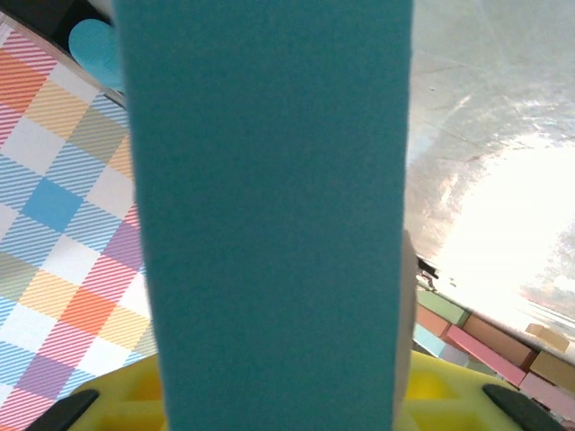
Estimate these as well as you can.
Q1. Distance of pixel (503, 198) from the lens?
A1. Around 0.159 m.

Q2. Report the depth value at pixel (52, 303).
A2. Around 0.761 m.

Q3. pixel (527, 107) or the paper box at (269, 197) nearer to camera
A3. The paper box at (269, 197).

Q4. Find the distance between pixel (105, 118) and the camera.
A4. Around 0.731 m.

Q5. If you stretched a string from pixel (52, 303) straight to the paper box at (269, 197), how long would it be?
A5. Around 0.891 m.

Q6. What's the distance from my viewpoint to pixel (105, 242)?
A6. Around 0.772 m.

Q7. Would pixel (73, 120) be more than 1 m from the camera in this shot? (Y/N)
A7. N.

